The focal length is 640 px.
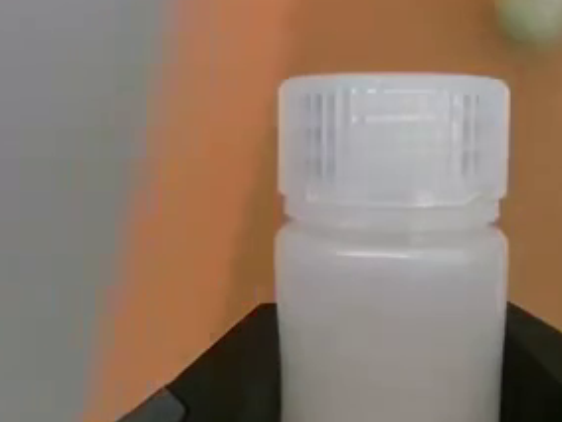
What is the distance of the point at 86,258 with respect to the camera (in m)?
0.226

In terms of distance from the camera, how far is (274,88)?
0.210 m

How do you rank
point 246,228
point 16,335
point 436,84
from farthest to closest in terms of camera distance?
point 16,335 > point 246,228 > point 436,84

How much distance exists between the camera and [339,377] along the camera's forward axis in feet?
0.280

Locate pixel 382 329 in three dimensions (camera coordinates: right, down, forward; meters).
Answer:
(0.013, 0.015, 0.082)

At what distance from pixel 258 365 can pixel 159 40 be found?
16.2 centimetres

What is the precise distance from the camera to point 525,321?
3.59 inches

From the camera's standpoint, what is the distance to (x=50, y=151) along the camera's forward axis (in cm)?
22.9

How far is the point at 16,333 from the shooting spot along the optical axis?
232mm

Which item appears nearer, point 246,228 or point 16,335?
point 246,228

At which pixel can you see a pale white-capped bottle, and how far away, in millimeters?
(392, 377), 83 millimeters

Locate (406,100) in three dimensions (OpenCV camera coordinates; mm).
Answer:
(16, -14, 81)

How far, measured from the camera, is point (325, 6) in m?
0.206

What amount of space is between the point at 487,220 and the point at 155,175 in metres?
0.151

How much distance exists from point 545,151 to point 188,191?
0.375ft

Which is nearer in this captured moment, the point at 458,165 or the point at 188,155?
the point at 458,165

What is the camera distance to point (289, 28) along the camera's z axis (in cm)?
20.9

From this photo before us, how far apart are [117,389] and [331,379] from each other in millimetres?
154
